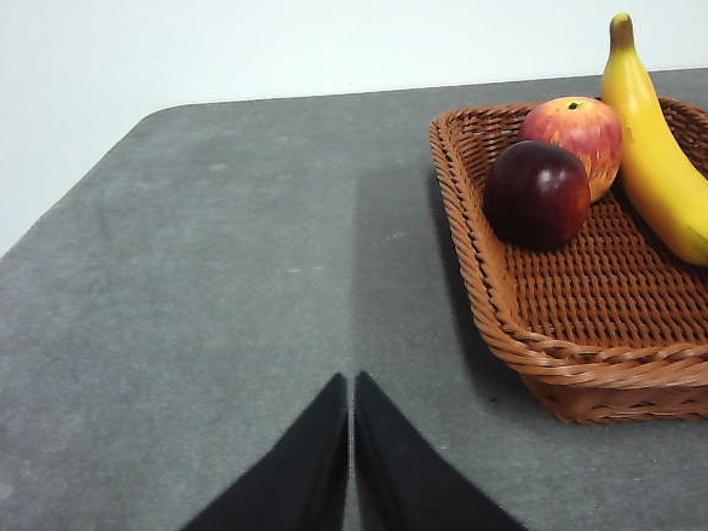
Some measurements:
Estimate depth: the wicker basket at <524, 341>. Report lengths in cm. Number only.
21.1

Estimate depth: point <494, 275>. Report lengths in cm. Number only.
25.4

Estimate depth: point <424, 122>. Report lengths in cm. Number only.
59.9

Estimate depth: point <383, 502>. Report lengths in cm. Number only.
8.3

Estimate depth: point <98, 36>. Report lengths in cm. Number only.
67.0

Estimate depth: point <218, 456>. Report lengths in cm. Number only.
25.0

